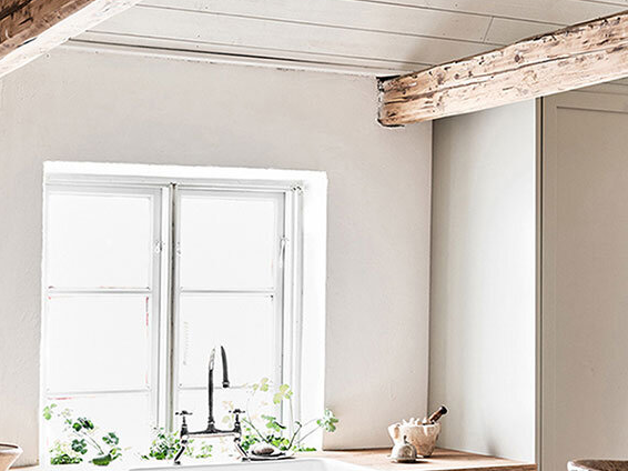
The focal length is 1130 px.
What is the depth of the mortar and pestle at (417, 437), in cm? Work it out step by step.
Opposite edges: (389, 435), (447, 413)
Actual size ≈ 23.9 cm
Size in pixels = √((447 − 389)² + (435 − 413)²) = 62 px
Depth = focal length × actual size ÷ size in pixels = 1130 × 23.9 ÷ 62 = 435.6 cm
